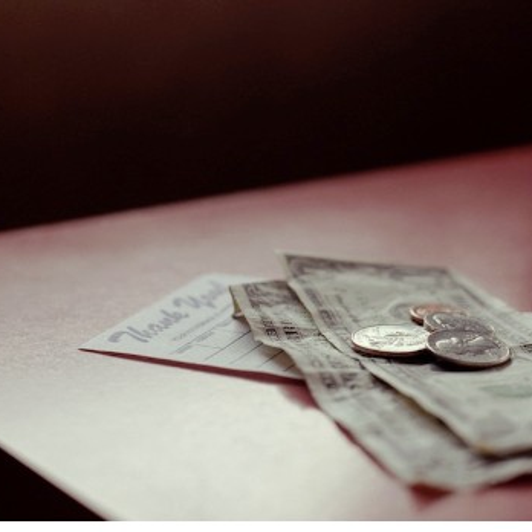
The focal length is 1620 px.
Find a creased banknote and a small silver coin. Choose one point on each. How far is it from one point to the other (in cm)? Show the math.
Creased banknote: pixel (486, 395), depth ≈ 44.6 cm
Small silver coin: pixel (468, 349), depth ≈ 47.4 cm
Difference across the image ≈ 1.1 cm
Depth difference = 47.4 - 44.6 = 2.8 cm
Distance = √(difference across the image² + depth difference²) = √(1.1² + 2.8²) = 3.0 cm
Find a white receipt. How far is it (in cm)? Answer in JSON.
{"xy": [236, 347], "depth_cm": 49.2}
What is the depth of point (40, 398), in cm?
46.1
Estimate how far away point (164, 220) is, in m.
0.623
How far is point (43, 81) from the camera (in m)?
0.668
